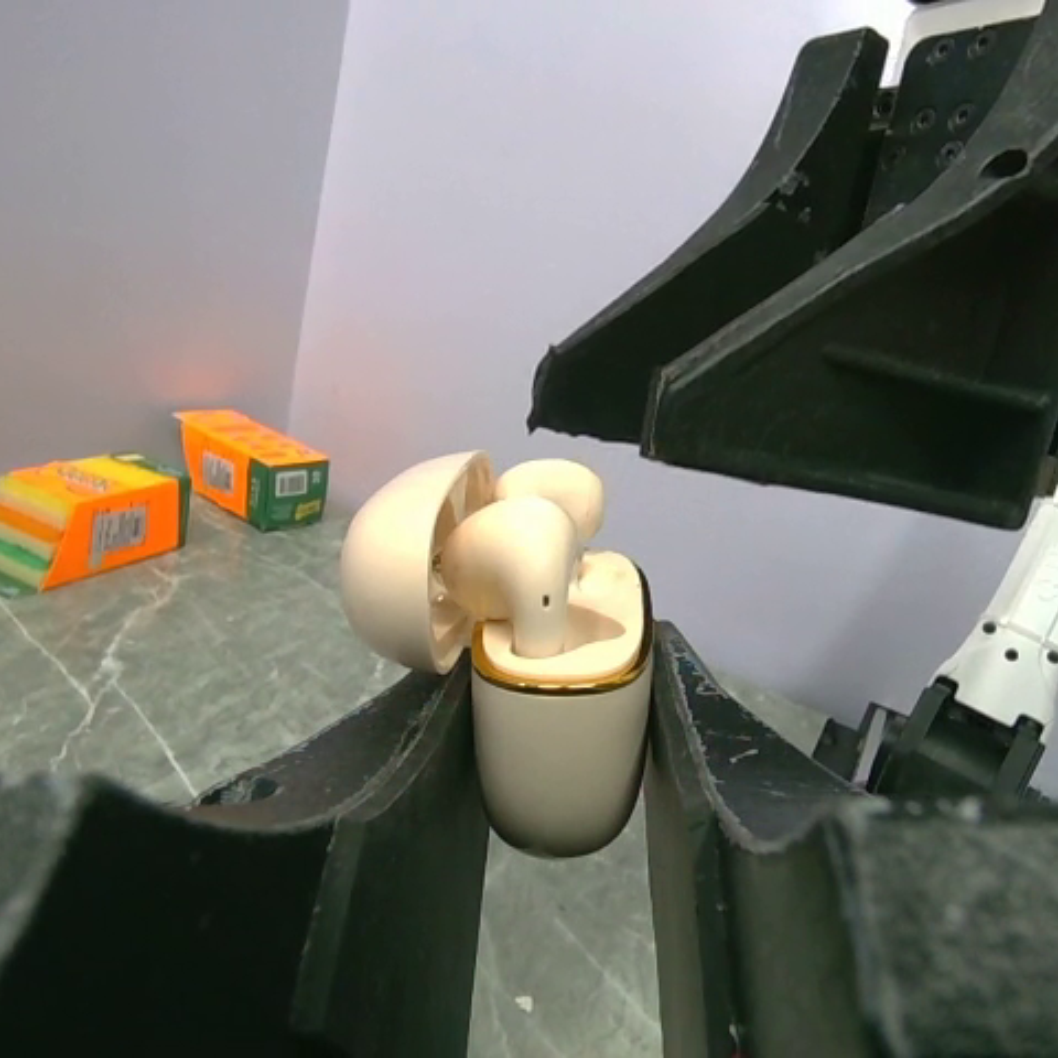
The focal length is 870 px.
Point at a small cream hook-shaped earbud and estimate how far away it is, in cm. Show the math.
Pixel: (565, 483)
Opposite edges: (513, 468), (602, 513)
Apparent size = sqrt((602 - 513)**2 + (513 - 468)**2) = 100 px
Actual size ~ 1.7 cm
Depth = focal length * actual size / apparent size = 870 * 1.7 / 100 = 14.8 cm
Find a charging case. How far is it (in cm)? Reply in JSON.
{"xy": [560, 721], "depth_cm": 10.0}
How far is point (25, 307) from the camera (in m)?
0.709
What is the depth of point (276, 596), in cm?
71.4
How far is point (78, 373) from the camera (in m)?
0.771
